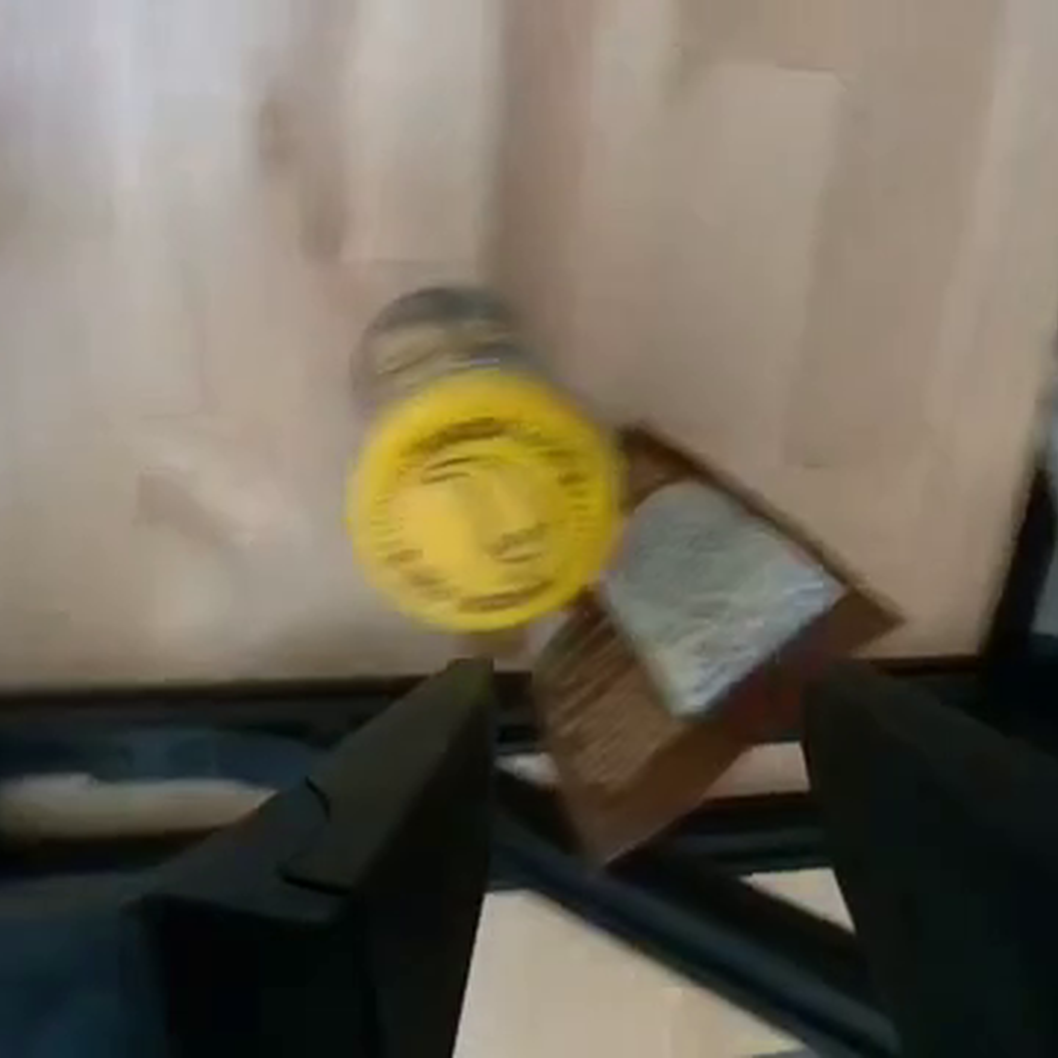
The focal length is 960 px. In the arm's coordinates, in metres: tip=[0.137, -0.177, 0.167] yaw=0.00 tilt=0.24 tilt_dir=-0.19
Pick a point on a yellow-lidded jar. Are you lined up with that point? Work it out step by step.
Yellow-lidded jar: pixel (486, 480)
Spot straight below the gripper: (521, 509)
Offset right in the image ≈ -0.006 m
Offset up in the image ≈ 0.006 m
Image right, in the arm's axes = (cos(yaw), sin(yaw)) = (cos(0.00), sin(0.00)) = (1.000, 0.000)
Image up, in the arm's axes = (-sin(yaw), cos(yaw)) = (0.000, 1.000)
Move = offset right × image right + offset up × image up = -0.006 × (1.000, 0.000) + 0.006 × (0.000, 1.000) = (-0.006, 0.006) m
Goal = tip + move = (0.137, -0.177) + (-0.006, 0.006) = (0.131, -0.171) m
Distance to move = √((-0.006)² + 0.006²) = 0.008 m
Lined up (within 0.02 m)? 0.008 < 0.02, so yes
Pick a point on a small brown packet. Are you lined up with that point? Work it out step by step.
Small brown packet: pixel (727, 612)
Spot straight below the gripper: (521, 509)
Offset right in the image ≈ 0.047 m
Offset up in the image ≈ -0.032 m
Image right, in the arm's axes = (cos(yaw), sin(yaw)) = (cos(0.00), sin(0.00)) = (1.000, 0.000)
Image up, in the arm's axes = (-sin(yaw), cos(yaw)) = (0.000, 1.000)
Move = offset right × image right + offset up × image up = 0.047 × (1.000, 0.000) + (-0.032) × (0.000, 1.000) = (0.047, -0.032) m
Goal = tip + move = (0.137, -0.177) + (0.047, -0.032) = (0.184, -0.209) m
Distance to move = √(0.047² + (-0.032)²) = 0.057 m
Lined up (within 0.02 m)? 0.057 ≥ 0.02, so no
